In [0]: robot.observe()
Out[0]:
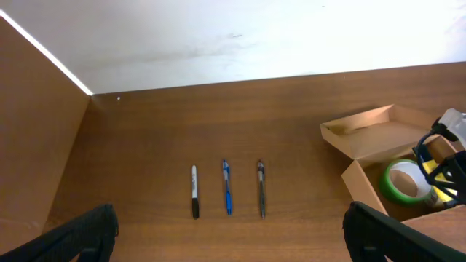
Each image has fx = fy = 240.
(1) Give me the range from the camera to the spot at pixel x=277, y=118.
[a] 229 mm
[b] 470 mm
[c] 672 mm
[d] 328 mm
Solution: [c]
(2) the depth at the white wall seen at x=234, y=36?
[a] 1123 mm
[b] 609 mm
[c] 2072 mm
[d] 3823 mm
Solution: [b]
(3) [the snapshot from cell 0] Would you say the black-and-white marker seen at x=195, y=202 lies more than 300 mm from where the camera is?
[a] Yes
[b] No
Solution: [a]
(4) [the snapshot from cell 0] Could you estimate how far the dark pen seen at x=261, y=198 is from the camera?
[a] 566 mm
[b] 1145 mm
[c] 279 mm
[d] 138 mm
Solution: [a]
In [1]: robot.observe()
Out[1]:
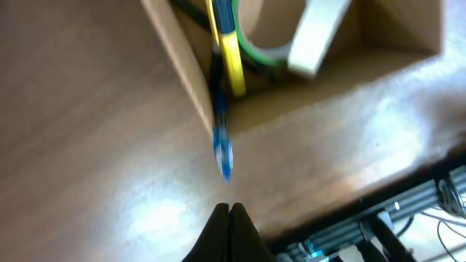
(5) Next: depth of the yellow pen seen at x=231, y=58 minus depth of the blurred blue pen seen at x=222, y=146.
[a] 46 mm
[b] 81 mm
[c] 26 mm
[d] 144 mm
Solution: [a]
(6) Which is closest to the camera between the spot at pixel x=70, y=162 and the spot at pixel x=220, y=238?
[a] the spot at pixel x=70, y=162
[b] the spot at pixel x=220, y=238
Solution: [b]
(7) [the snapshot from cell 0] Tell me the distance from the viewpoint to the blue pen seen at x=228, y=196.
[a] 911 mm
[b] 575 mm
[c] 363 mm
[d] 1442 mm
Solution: [b]
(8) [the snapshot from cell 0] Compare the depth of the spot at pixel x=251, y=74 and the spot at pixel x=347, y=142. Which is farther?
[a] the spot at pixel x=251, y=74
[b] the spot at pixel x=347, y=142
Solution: [a]
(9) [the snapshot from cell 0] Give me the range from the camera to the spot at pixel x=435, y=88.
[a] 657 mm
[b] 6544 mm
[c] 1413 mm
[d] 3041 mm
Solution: [a]
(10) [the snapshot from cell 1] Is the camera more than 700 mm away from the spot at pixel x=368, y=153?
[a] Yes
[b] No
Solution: [b]
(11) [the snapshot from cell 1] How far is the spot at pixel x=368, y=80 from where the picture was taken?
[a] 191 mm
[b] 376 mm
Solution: [a]
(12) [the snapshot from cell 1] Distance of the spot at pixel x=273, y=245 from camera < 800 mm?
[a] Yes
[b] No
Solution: [a]
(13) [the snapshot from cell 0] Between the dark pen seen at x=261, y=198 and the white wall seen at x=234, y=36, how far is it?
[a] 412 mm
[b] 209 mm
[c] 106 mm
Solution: [a]
